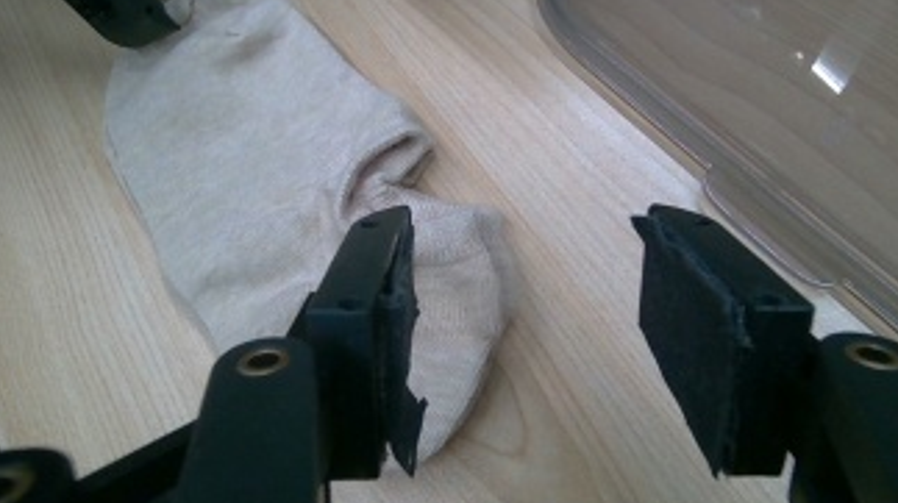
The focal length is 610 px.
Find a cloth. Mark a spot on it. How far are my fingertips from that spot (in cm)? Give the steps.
Where the fingertips would meet: at (525, 246), depth ~ 11.2 cm
Cloth: at (268, 148), depth ~ 19.9 cm
Ahead = object depth - fingertip depth = 19.9 - 11.2 = 8.7 cm
Right of the fingertips ~ -7.8 cm
Down from the fingertips ~ -2.7 cm
Straight-line distance = sqrt(ahead**2 + right**2 + down**2) = sqrt(8.7**2 + (-7.8)**2 + (-2.7)**2) = 12.0 cm
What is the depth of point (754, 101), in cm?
18.0
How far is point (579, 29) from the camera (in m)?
0.200
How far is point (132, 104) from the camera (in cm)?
21.7
